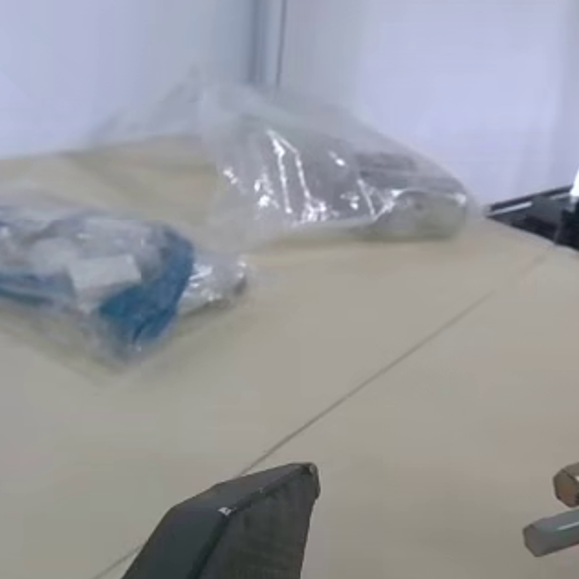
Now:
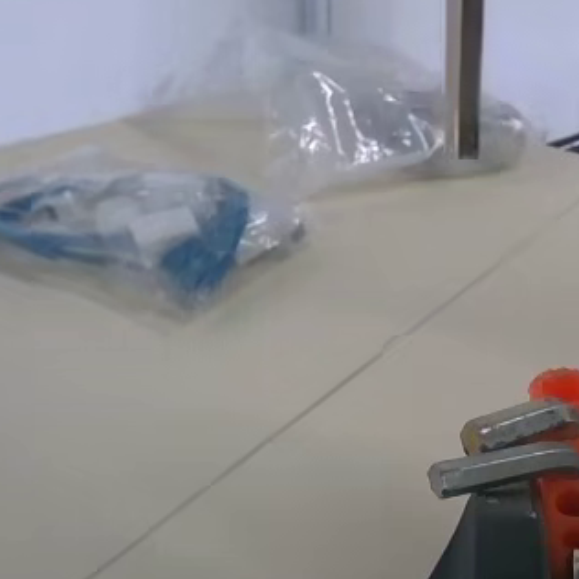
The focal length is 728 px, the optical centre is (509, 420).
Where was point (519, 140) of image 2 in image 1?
[461, 213]
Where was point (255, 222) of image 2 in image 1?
[199, 274]
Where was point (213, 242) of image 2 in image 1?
[155, 292]
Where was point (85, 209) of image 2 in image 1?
[21, 248]
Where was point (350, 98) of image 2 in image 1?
[302, 158]
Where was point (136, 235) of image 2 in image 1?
[75, 279]
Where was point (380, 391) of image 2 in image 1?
[316, 454]
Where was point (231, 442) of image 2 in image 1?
[162, 499]
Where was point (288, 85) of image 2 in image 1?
[242, 141]
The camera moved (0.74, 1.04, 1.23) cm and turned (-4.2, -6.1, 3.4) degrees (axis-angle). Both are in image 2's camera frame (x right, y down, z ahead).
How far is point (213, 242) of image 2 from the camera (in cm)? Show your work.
In image 1: (155, 292)
Lens distortion: too large to triangulate
Depth ≈ 43.3 cm
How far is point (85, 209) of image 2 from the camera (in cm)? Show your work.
In image 1: (21, 248)
Lens distortion: too large to triangulate
Depth ≈ 45.0 cm
